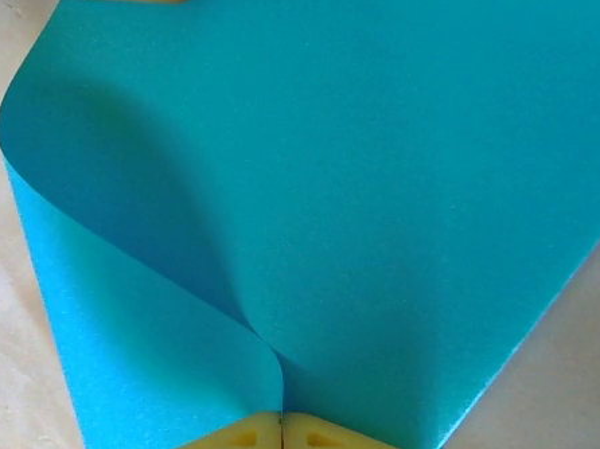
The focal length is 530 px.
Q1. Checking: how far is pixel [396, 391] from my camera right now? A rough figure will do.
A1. Looks like 3 inches.

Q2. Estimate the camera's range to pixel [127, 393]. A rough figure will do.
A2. About 4 inches.

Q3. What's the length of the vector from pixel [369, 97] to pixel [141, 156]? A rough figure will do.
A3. 2 inches

